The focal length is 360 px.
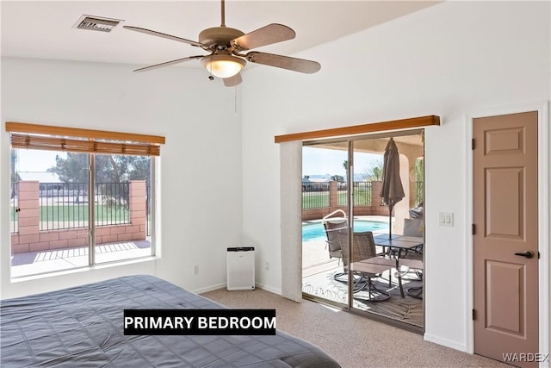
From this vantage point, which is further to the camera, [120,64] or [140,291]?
[120,64]

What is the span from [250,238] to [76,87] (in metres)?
2.87

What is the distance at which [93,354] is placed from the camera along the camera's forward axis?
5.48 feet

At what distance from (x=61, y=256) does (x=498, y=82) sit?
4565 mm

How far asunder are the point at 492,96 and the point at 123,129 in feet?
12.3

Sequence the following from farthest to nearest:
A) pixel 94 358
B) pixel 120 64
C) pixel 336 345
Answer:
pixel 120 64, pixel 336 345, pixel 94 358

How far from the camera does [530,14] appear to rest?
9.04 feet

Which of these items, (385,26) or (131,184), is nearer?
(385,26)

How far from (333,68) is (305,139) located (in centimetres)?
86

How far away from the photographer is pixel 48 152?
12.5ft

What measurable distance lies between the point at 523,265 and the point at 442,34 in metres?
2.07

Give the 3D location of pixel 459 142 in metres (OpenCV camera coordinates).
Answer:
(1.62, -0.36, 3.16)

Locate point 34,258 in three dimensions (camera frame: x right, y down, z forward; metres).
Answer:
(-2.50, 0.77, 3.74)

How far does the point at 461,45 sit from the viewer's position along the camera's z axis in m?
3.12

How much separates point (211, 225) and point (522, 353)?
3.61 metres

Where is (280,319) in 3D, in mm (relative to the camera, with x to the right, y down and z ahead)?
(51, 1467, 3900)

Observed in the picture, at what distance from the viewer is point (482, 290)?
3.04m

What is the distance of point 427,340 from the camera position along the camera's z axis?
3.34 metres

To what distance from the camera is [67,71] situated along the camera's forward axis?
3764mm

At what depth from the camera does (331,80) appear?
13.6 ft

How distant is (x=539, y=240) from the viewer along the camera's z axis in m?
2.74

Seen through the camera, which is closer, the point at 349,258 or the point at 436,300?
the point at 436,300

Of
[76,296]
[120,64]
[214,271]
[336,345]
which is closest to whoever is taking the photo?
[76,296]
